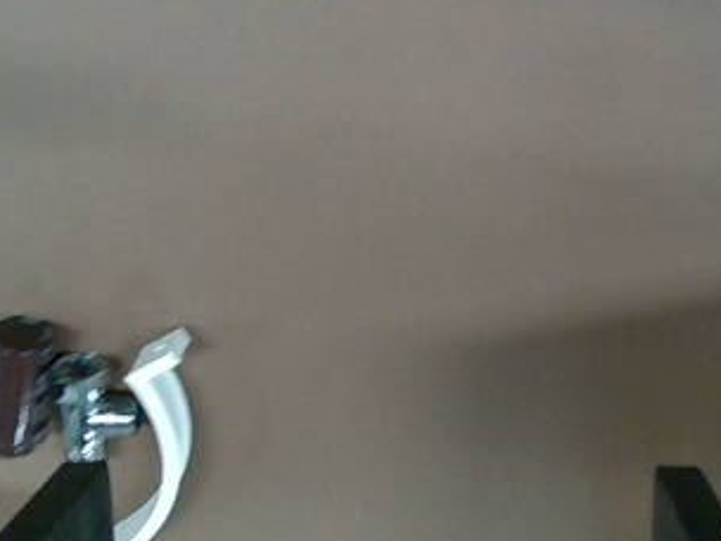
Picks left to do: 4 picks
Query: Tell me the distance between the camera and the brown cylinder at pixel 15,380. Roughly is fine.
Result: 44 cm
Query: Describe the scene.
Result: A plain brownish-grey surface fills most of the view, with a soft shadow on the right. At the lower left are a dark reddish-brown object, a shiny metallic piece and a curved white piece. Two dark gripper fingers show at the bottom corners.
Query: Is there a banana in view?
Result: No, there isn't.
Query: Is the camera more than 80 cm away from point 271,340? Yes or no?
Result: No
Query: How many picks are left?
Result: 4 picks
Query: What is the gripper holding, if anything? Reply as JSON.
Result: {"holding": null}
